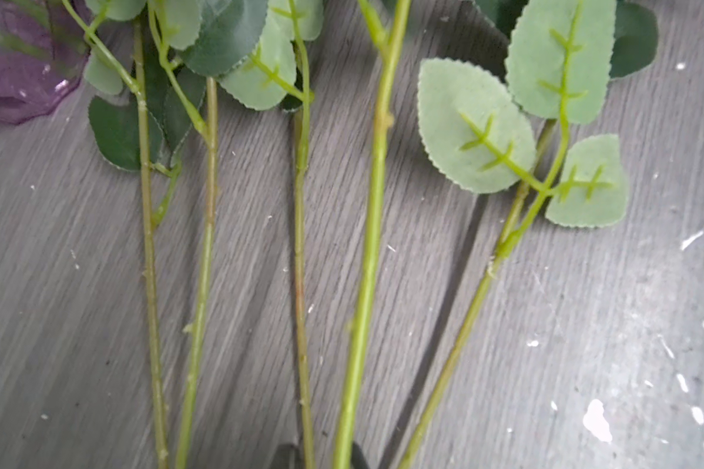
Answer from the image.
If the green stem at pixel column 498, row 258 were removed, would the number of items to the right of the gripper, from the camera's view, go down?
Yes
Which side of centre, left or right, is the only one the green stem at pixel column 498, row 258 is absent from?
Left
